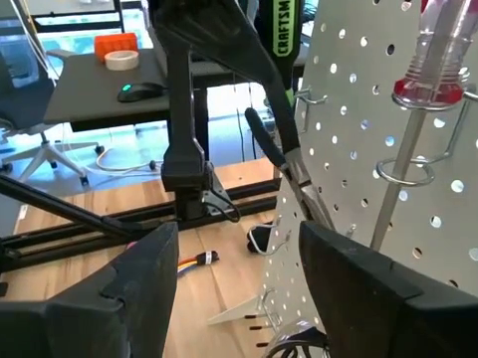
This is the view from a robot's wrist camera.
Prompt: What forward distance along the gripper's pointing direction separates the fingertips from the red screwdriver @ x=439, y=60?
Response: ~4.5 cm

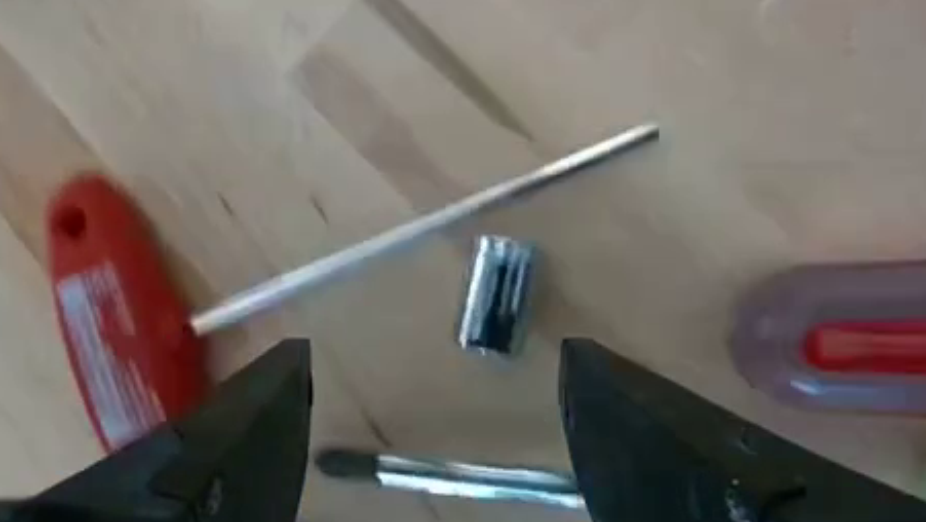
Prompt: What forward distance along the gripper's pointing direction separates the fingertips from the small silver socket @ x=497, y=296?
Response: ~1.7 cm

